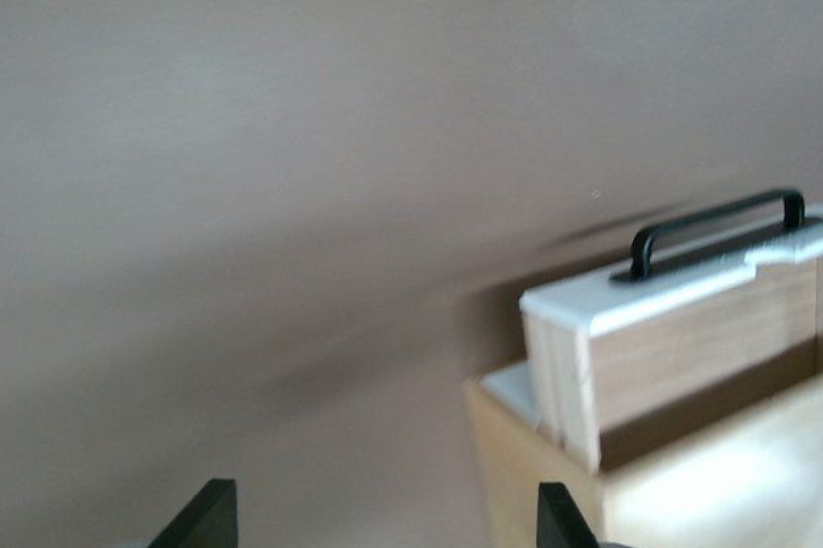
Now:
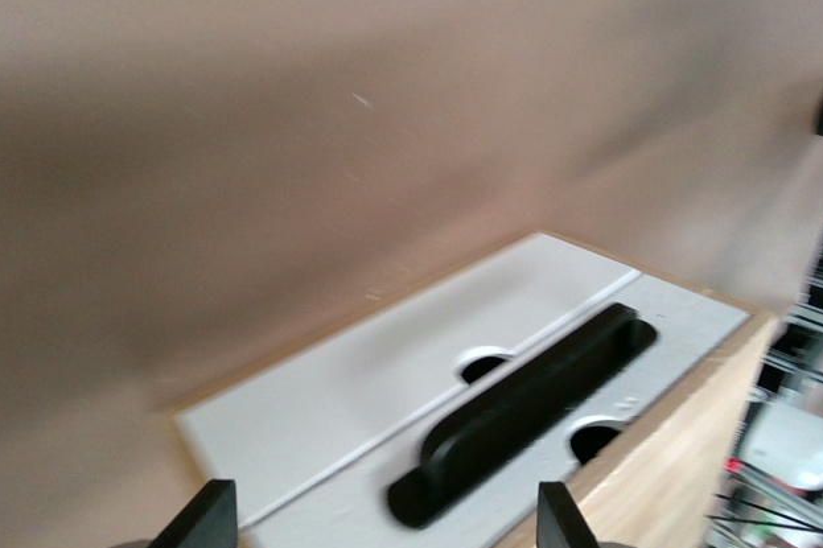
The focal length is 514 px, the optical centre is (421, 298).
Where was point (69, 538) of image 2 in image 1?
[409, 438]
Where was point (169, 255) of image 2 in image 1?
[487, 268]
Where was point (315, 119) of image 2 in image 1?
[572, 194]
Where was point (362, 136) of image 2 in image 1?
[598, 205]
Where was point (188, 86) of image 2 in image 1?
[511, 175]
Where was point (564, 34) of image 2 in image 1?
[741, 138]
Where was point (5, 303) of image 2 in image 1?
[414, 283]
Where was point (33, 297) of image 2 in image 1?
[425, 282]
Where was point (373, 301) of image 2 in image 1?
hidden
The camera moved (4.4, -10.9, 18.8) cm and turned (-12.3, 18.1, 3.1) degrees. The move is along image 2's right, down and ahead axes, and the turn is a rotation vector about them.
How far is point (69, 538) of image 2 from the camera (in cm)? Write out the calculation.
In image 1: (409, 438)
Lens distortion: small
Without the rotation = (409, 438) rotated by (12.3, -18.1, -3.1) degrees = (248, 333)
Parallax in y = 333 - 538 = -205 px
Pixels from centre = 333 - 298 = 35 px
Depth = (focal length * move down - pixels from centre * move ahead) / parallax = (514 * (-10.9) - 35 * 18.8) / (-205) = (-5602.6 - 658) / (-205) = -6260.6 / (-205) = 30.5 cm
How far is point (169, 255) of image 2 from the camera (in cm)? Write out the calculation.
In image 1: (487, 268)
Lens distortion: small
Without the rotation = (487, 268) rotated by (12.3, -18.1, -3.1) degrees = (317, 153)
Parallax in x = 317 - 169 = 148 px
Pixels from centre = 317 - 421 = -104 px
Depth = (focal length * move right - pixels from centre * move ahead) / parallax = (514 * 4.4 - (-104) * 18.8) / 148 = (2261.6 - (-1955.2)) / 148 = 4216.8 / 148 = 28.5 cm
